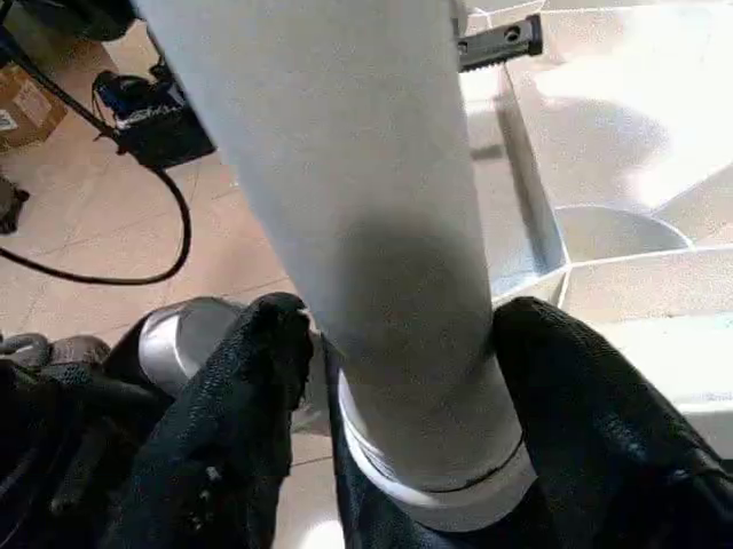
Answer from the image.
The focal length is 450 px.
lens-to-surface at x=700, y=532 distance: 5.2 cm
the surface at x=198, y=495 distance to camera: 5.9 cm
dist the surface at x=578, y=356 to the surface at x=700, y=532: 2.8 cm
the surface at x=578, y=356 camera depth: 7.4 cm
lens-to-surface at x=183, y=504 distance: 5.8 cm
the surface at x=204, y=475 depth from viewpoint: 6.1 cm
